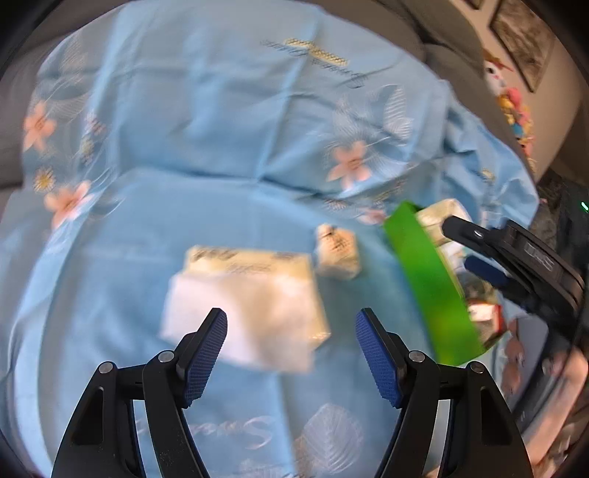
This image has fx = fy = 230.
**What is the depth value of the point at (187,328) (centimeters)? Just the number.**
14.3

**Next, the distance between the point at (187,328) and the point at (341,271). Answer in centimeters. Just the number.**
19.5

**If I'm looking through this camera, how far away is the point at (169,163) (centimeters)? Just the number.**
31.2

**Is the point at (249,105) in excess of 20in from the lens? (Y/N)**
N.

